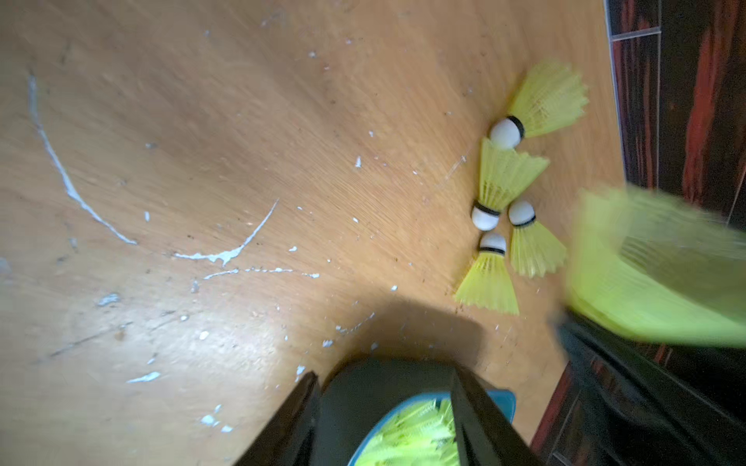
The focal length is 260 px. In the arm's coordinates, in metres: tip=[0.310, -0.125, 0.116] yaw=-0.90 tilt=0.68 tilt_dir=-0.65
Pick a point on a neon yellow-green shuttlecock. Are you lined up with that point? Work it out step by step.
Neon yellow-green shuttlecock: at (537, 249)
Where the gripper would land if it went straight down: (281, 273)
Offset right in the picture ≈ 0.274 m
Offset up in the picture ≈ -0.034 m, ignoring height (the point only appears above the landing spot because of the viewpoint)
Picture right, in the arm's axes = (cos(yaw), sin(yaw)) = (cos(-0.90), sin(-0.90)) = (0.622, -0.783)
Picture up, in the arm's axes = (-sin(yaw), cos(yaw)) = (0.783, 0.622)
Move = offset right · picture right + offset up · picture up = 0.274 · (0.622, -0.783) + (-0.034) · (0.783, 0.622) = (0.144, -0.236) m
Goal = tip + move = (0.310, -0.125) + (0.144, -0.236) = (0.454, -0.361) m
Distance to move = √(0.144² + (-0.236)²) = 0.276 m
Lined up (within 0.02 m)? 0.276 ≥ 0.02, so no
